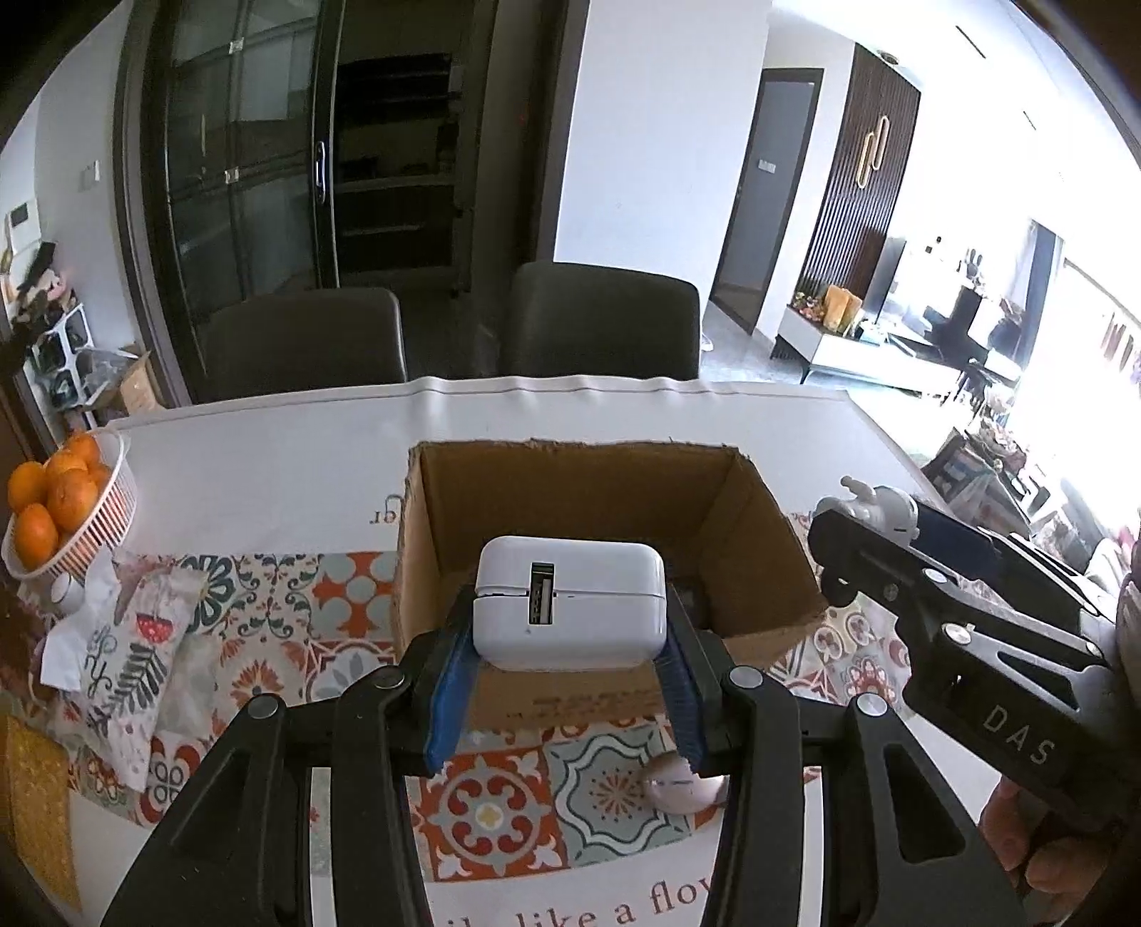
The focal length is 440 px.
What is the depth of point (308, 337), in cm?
56.5
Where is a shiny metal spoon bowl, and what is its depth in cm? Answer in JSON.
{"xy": [678, 781], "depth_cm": 24.7}
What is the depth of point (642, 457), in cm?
30.2
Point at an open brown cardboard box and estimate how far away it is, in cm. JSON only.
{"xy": [756, 543], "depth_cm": 29.1}
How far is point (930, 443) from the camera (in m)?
2.185
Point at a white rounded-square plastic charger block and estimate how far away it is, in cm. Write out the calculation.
Position in the image: (571, 603)
Edge pixels: (474, 603), (665, 607)
Span in pixels = sqrt((665 - 474)^2 + (607 - 603)^2) = 191 px
Actual span: about 4.2 cm
Distance = focal length * actual span / span in pixels = 440 * 4.2 / 191 = 9.7 cm
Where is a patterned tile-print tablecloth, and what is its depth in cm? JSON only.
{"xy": [493, 806], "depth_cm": 24.5}
